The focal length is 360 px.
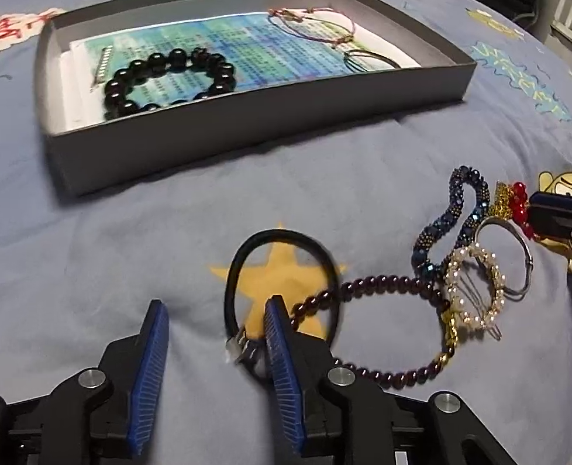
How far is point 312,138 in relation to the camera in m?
0.19

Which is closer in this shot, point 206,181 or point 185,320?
point 185,320

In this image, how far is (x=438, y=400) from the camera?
7.3 cm

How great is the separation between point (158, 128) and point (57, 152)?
0.04 meters

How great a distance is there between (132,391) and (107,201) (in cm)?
9.6

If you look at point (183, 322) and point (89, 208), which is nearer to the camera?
point (183, 322)

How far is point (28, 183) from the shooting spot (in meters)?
0.14

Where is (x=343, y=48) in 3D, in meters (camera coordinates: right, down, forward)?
(0.055, -0.155, 0.278)

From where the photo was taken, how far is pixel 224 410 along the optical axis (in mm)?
105

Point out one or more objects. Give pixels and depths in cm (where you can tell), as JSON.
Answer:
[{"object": "grey tray", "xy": [254, 128], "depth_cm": 16.9}, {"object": "dark purple bead bracelet", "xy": [382, 330]}, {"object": "pink cord bracelet", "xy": [312, 26]}, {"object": "pearl ring clip", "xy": [476, 289]}, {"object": "black hair tie", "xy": [280, 280]}, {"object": "black bead bracelet", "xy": [169, 81]}]

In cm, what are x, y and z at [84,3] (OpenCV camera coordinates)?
(-21.9, -26.8, 30.4)

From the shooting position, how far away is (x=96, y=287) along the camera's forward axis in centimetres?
11.5

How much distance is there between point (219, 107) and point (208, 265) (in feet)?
0.23

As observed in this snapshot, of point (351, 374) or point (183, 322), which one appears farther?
point (183, 322)

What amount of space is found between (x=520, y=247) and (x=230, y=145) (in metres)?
0.17

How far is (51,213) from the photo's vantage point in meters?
0.14

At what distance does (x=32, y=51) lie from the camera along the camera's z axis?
22.2 centimetres

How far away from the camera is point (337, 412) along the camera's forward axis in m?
0.07
